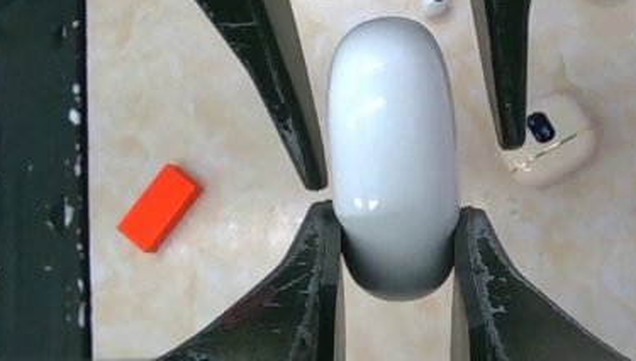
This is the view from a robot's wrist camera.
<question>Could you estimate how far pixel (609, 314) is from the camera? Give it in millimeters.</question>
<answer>403 mm</answer>
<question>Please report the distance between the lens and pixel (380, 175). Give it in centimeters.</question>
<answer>12.6 cm</answer>
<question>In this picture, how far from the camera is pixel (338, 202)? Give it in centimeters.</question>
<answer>13.2 cm</answer>
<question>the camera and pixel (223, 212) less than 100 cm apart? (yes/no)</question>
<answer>Yes</answer>
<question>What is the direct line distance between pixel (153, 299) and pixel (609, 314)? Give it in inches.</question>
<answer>10.7 in</answer>
